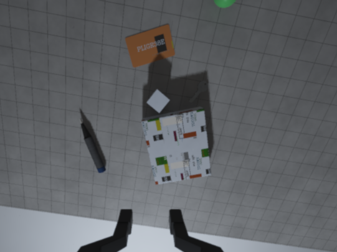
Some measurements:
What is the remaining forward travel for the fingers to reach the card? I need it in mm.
286
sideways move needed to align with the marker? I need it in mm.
129 left
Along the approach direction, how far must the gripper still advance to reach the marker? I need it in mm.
267
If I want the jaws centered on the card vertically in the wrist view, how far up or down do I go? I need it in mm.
160 up
